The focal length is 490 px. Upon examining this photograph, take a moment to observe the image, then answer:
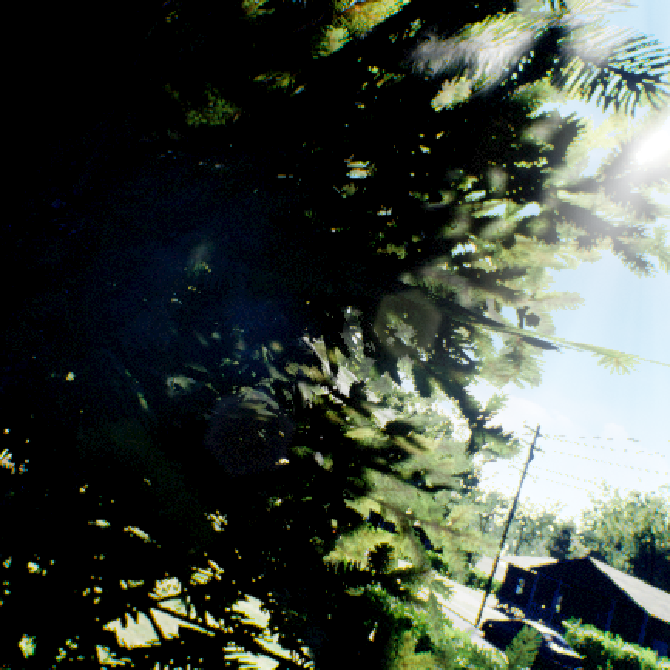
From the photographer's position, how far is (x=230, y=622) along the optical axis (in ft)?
7.73

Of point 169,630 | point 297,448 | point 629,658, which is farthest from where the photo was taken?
point 629,658

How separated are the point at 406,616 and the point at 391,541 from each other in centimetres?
565

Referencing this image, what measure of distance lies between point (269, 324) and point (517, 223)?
2397 mm

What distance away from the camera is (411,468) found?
5230 mm

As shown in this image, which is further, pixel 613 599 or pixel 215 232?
pixel 613 599

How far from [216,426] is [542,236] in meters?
3.44

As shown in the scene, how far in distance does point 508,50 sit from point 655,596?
44055mm

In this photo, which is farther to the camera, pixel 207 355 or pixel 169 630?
pixel 169 630

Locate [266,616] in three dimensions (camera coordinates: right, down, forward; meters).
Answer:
(-1.67, 6.81, 11.42)

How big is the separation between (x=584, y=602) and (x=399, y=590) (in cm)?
4716

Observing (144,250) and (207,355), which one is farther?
(207,355)

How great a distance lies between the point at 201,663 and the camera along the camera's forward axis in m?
2.18

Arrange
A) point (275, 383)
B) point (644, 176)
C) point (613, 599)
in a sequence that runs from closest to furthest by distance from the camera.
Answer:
point (644, 176), point (275, 383), point (613, 599)

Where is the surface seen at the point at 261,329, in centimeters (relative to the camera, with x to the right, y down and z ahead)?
(-68, -3, 459)

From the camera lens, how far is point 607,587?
33.2 m

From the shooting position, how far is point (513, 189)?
4.10 metres

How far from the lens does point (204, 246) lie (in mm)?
2039

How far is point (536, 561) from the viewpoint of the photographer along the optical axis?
161 feet

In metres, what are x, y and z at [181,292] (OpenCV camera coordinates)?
(-1.40, -0.37, 4.54)

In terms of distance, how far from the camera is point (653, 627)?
33.9m

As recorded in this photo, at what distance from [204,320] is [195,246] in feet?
9.26

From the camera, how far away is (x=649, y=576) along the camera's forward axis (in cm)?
6249
